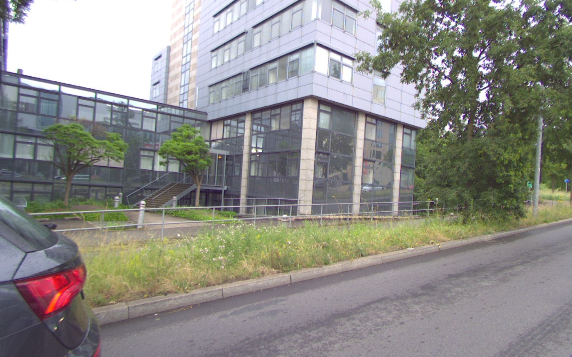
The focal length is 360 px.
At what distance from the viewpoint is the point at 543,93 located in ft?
37.0

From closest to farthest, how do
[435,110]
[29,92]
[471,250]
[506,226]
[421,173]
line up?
[471,250], [506,226], [435,110], [29,92], [421,173]

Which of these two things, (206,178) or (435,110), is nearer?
(435,110)

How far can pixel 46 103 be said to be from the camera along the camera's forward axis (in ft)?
106

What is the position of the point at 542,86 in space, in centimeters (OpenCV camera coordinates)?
(805, -278, 1144)

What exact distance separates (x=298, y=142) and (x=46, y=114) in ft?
77.5

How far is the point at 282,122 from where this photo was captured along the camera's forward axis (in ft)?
93.5

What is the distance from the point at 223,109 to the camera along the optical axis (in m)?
33.0

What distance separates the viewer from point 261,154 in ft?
99.6

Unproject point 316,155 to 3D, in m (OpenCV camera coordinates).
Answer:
(2.05, -1.51, 24.56)

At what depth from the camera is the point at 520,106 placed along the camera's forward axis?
42.8 feet

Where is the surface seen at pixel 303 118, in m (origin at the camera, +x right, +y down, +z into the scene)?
(1.18, -3.94, 24.51)

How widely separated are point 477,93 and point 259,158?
1824cm

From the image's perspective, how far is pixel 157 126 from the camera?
38.4 m

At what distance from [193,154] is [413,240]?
1921 cm

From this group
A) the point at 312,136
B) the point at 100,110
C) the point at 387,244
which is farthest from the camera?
the point at 100,110

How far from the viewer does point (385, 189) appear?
96.7ft

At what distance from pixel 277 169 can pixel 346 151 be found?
5.20 meters

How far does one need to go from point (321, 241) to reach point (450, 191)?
7334 mm

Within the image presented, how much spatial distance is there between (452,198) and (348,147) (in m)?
14.7

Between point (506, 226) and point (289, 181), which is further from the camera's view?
point (289, 181)

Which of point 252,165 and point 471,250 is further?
point 252,165

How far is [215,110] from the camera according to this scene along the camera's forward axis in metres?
34.0
